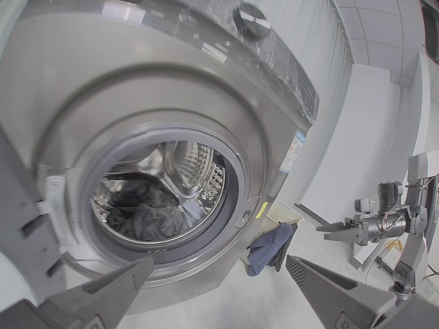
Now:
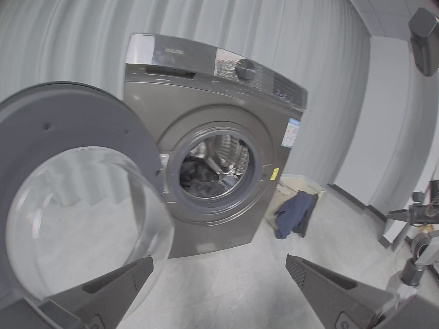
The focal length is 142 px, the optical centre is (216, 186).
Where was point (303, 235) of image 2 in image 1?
[278, 269]
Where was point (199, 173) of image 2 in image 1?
[151, 194]
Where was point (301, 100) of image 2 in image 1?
[313, 107]
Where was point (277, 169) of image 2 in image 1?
[265, 204]
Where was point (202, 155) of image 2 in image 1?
[155, 171]
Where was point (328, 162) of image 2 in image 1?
[298, 182]
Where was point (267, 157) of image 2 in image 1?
[255, 186]
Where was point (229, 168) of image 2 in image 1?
[192, 191]
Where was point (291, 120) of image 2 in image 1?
[297, 133]
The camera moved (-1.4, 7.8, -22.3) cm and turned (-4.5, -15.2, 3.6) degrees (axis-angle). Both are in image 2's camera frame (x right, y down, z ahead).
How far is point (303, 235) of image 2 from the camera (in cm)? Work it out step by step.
Match in image 1: (278, 269)
Lens distortion: too large to triangulate
Depth by eye ≈ 88.6 cm
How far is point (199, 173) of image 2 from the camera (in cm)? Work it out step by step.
Match in image 1: (151, 194)
Lens distortion: too large to triangulate
Depth by eye ≈ 80.2 cm
